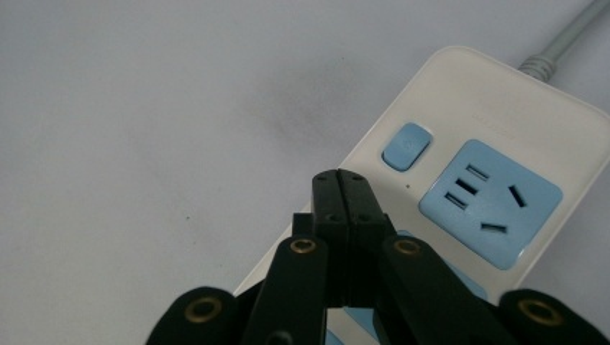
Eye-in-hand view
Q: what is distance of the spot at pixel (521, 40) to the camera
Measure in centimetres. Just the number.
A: 14.9
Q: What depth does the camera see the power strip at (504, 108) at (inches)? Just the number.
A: 4.4
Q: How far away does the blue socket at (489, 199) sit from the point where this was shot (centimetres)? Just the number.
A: 10.5
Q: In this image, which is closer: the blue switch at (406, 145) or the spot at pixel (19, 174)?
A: blue switch at (406, 145)
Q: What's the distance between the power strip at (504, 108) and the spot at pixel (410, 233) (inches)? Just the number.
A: 2.3
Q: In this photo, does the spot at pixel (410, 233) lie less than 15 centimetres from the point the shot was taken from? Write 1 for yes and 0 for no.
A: 1
